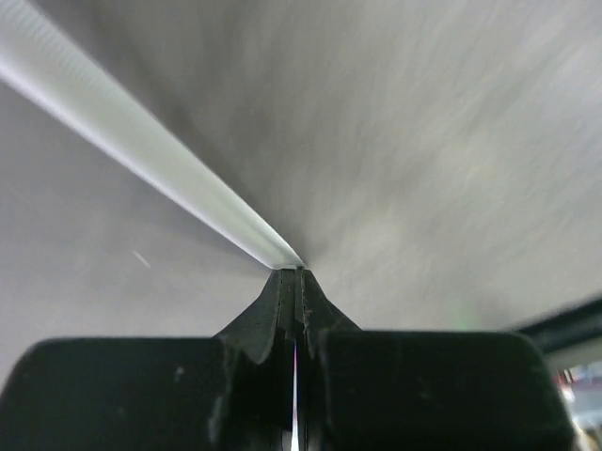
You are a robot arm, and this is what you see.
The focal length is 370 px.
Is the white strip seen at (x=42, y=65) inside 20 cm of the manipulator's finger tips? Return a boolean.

true

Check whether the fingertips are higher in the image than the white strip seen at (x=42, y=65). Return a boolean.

false

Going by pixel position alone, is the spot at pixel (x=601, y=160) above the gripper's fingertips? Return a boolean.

true

